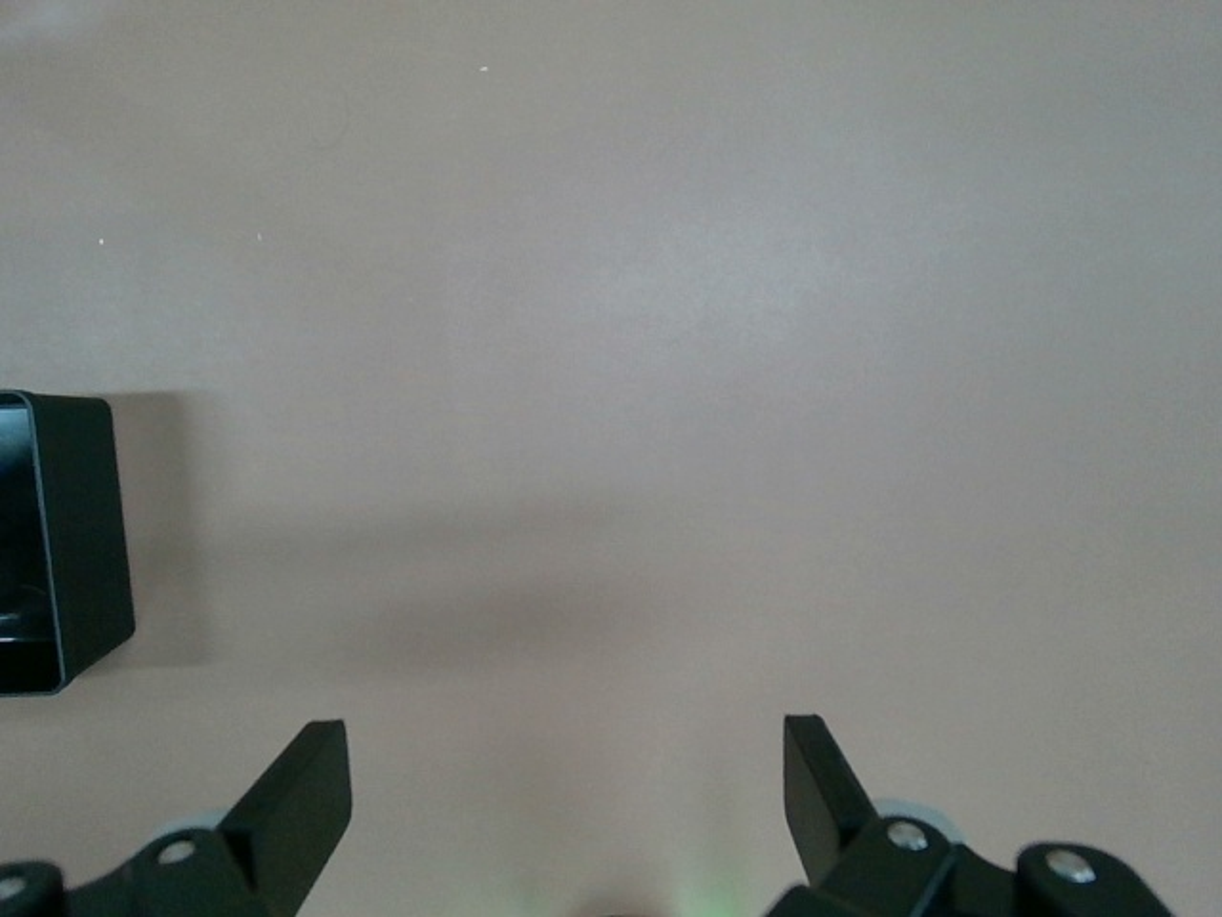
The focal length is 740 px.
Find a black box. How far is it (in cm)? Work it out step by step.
Location: (65, 583)
Edge pixels: (66, 398), (66, 684)
Size in pixels = 684 − 398 = 286 px
Real size ≈ 22.8 cm
Distance from the camera = focal length × real size / size in pixels = 740 × 22.8 / 286 = 59.0 cm
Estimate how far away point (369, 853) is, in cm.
70.8
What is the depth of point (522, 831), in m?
0.703
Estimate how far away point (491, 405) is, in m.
0.655
